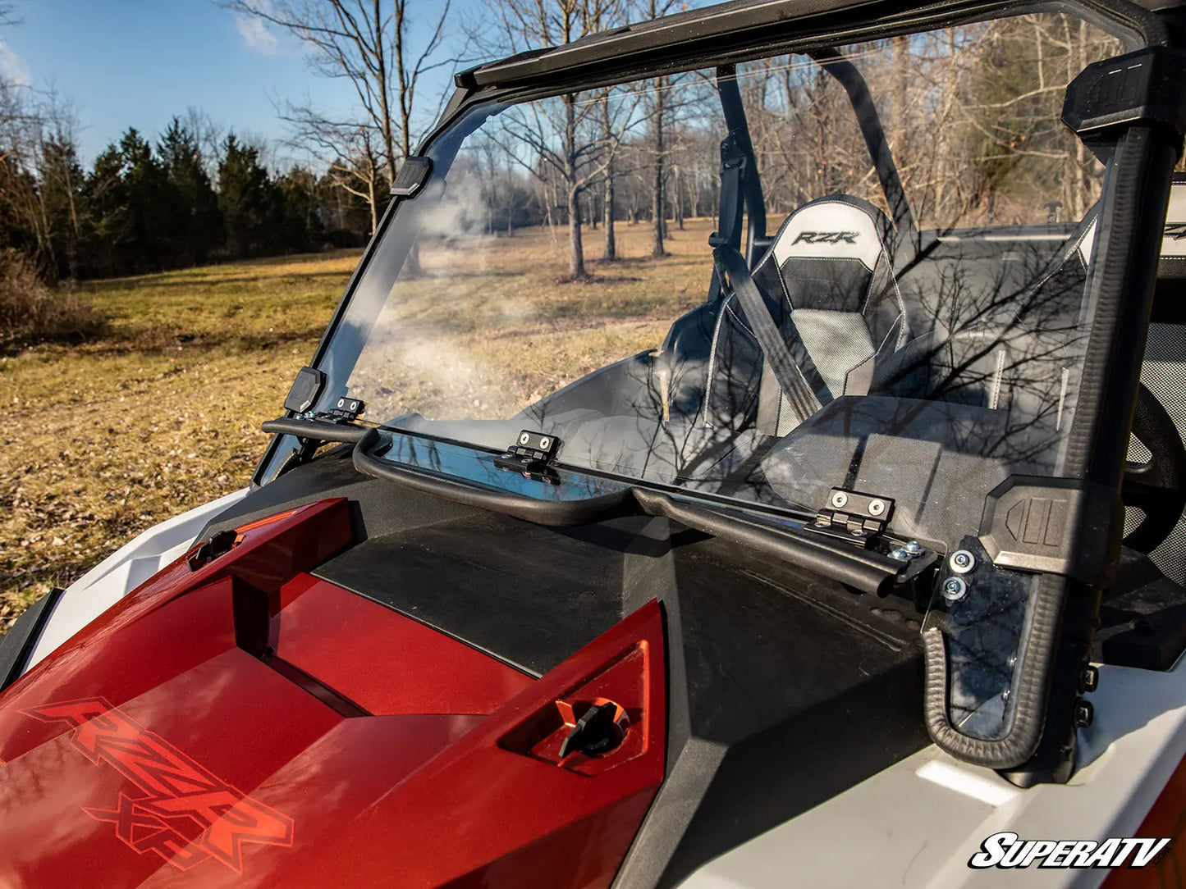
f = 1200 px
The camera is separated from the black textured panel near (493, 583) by 167 centimetres.
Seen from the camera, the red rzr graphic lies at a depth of 138 centimetres.
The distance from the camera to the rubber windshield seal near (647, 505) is 163 centimetres.
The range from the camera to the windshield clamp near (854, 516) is 152 centimetres.
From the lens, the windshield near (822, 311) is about 184 centimetres away.
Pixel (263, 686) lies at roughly 153 centimetres from the camera.
